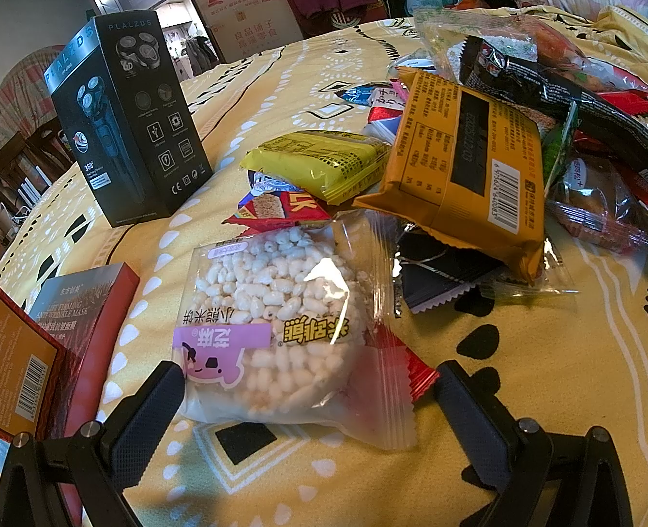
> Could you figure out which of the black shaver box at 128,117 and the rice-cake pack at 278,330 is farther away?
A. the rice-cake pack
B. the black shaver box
B
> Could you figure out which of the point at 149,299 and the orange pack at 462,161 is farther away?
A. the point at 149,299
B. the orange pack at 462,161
A
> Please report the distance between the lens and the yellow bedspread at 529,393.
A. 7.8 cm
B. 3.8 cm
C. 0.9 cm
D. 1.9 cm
A
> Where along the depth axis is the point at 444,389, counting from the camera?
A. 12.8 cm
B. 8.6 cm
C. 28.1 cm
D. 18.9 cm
B
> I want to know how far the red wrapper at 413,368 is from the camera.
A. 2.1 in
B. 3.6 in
B
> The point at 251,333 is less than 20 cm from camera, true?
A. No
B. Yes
B
